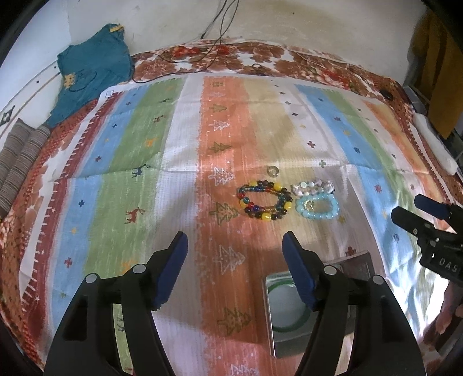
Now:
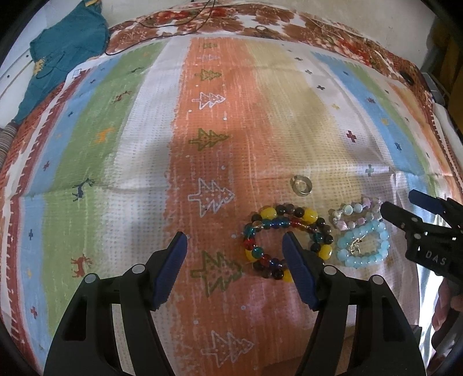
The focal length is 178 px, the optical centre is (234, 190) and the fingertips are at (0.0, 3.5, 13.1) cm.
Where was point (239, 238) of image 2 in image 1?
[236, 196]
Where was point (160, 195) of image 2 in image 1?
[192, 175]
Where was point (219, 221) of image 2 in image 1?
[225, 188]
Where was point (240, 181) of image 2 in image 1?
[237, 169]
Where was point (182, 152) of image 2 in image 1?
[205, 153]
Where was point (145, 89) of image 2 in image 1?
[177, 115]
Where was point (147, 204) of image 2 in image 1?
[185, 179]
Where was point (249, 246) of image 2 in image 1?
[241, 200]
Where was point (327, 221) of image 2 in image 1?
[288, 189]
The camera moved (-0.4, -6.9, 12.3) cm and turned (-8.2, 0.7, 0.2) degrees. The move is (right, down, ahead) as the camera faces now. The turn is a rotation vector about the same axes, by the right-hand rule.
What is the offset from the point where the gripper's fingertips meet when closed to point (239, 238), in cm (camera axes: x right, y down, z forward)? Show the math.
In image 1: (236, 196)
Lens distortion: small
Without the rotation = (236, 196) rotated by (8.2, -0.7, -0.2) degrees = (234, 170)
Parallax in y = 170 - 238 = -68 px
Pixels from centre = 170 - 190 = -20 px
Depth = (focal length * move down - pixels from centre * move ahead) / parallax = (178 * (-6.9) - (-20) * 12.3) / (-68) = (-1228.2 - (-246)) / (-68) = -982.2 / (-68) = 14.4 cm
Right of the camera = (x - centre x) * depth / focal length = (239 - 234) * 14.4 / 178 = 0.4 cm
Down from the camera = (y - centre y) * depth / focal length = (238 - 190) * 14.4 / 178 = 3.9 cm
From the fingertips = (right, down, depth) - fingertips = (0.4, 3.9, 14.4) - (0.0, 3.5, 13.1) = (0.4, 0.4, 1.3) cm
Between the fingers? maybe
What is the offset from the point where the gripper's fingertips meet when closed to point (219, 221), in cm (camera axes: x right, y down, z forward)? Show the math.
In image 1: (225, 188)
Lens distortion: small
Without the rotation = (225, 188) rotated by (8.2, -0.7, -0.2) degrees = (223, 162)
Parallax in y = 162 - 221 = -59 px
Pixels from centre = 162 - 190 = -28 px
Depth = (focal length * move down - pixels from centre * move ahead) / parallax = (178 * (-6.9) - (-28) * 12.3) / (-59) = (-1228.2 - (-344.4)) / (-59) = -883.8 / (-59) = 15.0 cm
Right of the camera = (x - centre x) * depth / focal length = (219 - 234) * 15.0 / 178 = -1.3 cm
Down from the camera = (y - centre y) * depth / focal length = (221 - 190) * 15.0 / 178 = 2.6 cm
From the fingertips = (right, down, depth) - fingertips = (-1.3, 2.6, 15.0) - (0.0, 3.5, 13.1) = (-1.3, -0.9, 1.9) cm
Between the fingers? no
